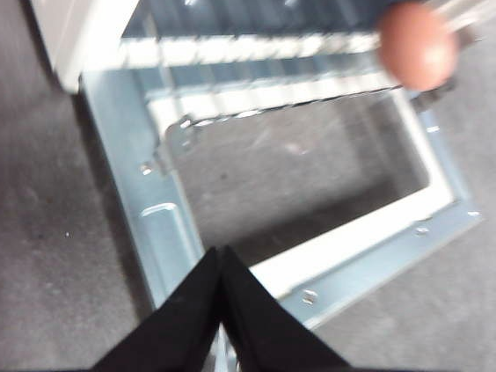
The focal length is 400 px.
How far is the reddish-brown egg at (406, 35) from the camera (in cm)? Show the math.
Actual size ~ 6.6 cm
Opposite edges: (384, 13), (448, 77)
Apparent size = sqrt((448 - 384)**2 + (77 - 13)**2) = 91 px
Distance = focal length * actual size / apparent size = 400 * 6.6 / 91 = 29.0 cm
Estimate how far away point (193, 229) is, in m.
0.204
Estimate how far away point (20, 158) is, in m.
0.214
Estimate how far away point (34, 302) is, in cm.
19.4
